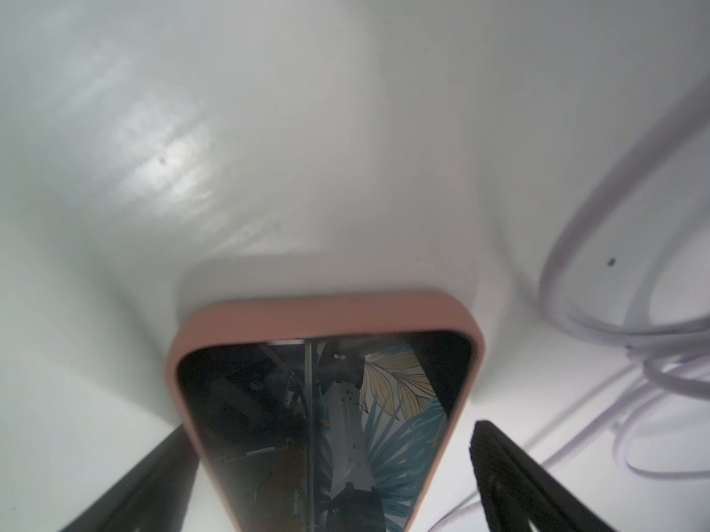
[request] Measure the straight-line distance from the surface at (141, 514) to the surface at (575, 377).
[a] 8.9 centimeters
[b] 13.4 centimeters
[reply] b
[request] How far into the scene is the surface at (361, 370), counting from the camera?
[a] 7.5 centimeters
[b] 11.8 centimeters
[c] 3.0 centimeters
[d] 4.8 centimeters
[reply] a
[request] Depth of the surface at (561, 307) from the viewer?
[a] 17.6 centimeters
[b] 8.8 centimeters
[reply] b
[request] What is the direct line distance between the surface at (495, 143) and the surface at (361, 370)?
[a] 1.2 centimeters
[b] 2.6 centimeters
[c] 5.5 centimeters
[d] 0.6 centimeters
[reply] c
[request] Based on this photo, what's the distance between the surface at (561, 307) and the surface at (504, 335)?
[reply] 1.6 centimeters.
[request] What is the distance between the camera and the surface at (495, 143)?
[a] 5.9 centimeters
[b] 2.8 centimeters
[reply] a
